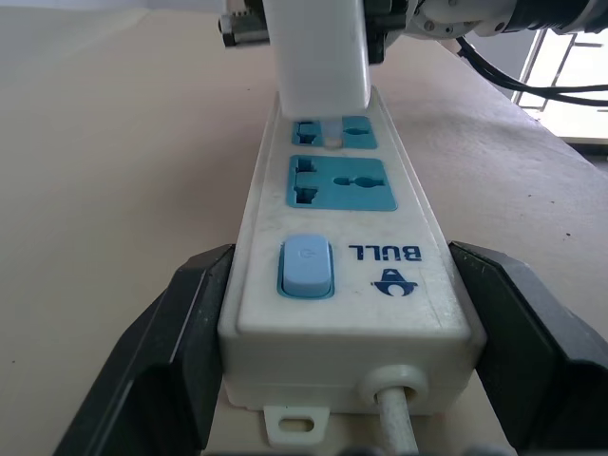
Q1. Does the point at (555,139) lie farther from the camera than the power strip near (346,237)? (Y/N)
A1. Y

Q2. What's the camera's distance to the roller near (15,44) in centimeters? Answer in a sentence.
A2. I can't find the roller in this picture.

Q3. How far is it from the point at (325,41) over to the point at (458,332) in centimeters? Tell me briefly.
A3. About 7.4 centimeters, straight-line.

